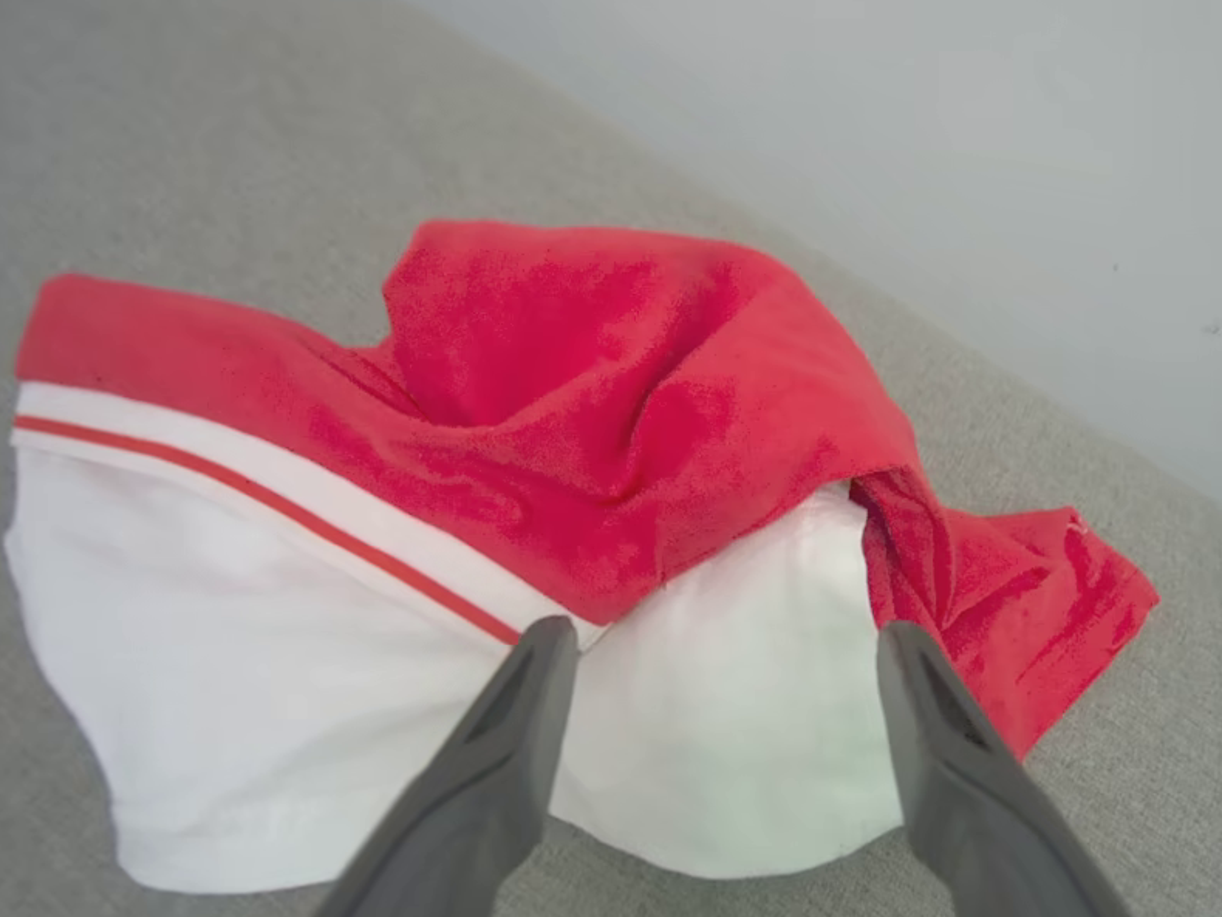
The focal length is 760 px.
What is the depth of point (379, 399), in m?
0.174
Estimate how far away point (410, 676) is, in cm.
15.9
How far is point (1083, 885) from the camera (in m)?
0.068
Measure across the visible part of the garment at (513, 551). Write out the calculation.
Physical size ≈ 28.9 cm
Opposite edges: (13, 565), (1094, 535)
Size in the image = √((1094 − 13)² + (565 − 535)²) = 1081 px
